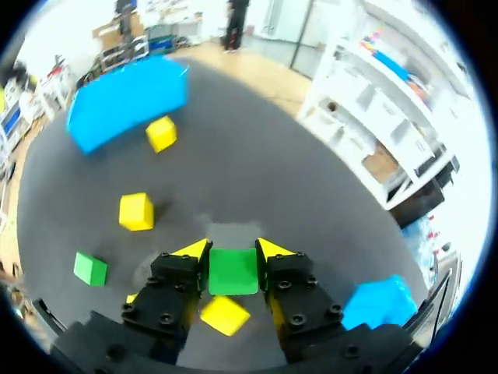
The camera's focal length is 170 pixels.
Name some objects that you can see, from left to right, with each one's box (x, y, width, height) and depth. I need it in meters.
- yellow cube: [119, 192, 35, 39], 0.144 m
- yellow cube: [146, 116, 31, 37], 0.204 m
- yellow cube: [201, 296, 50, 41], 0.106 m
- white shelf: [302, 106, 86, 102], 1.178 m

